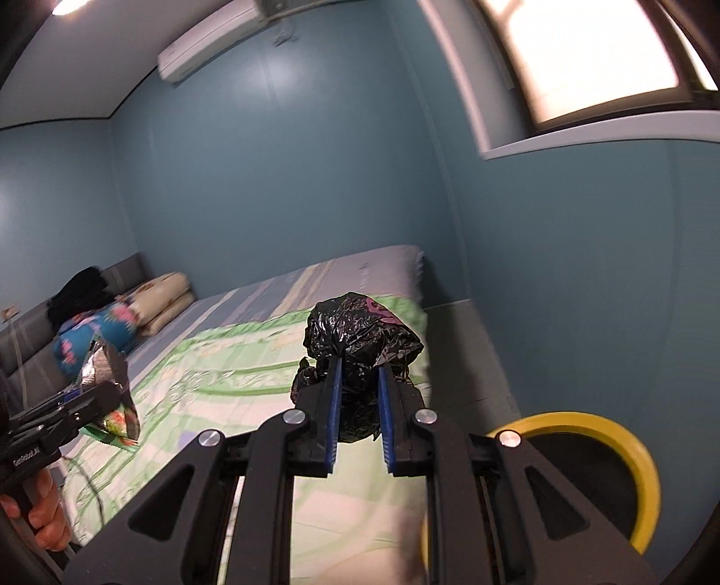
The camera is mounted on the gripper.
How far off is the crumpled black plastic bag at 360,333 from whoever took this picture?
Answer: about 0.122 metres
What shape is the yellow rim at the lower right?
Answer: Round, like a ring
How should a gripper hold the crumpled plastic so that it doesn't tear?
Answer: Pinch it gently, without yanking
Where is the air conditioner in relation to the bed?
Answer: The air conditioner is mounted high on the wall above the bed.
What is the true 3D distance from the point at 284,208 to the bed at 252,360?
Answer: about 1.229 metres
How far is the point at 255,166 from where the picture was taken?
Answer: about 1.593 metres
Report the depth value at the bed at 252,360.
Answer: about 0.709 metres
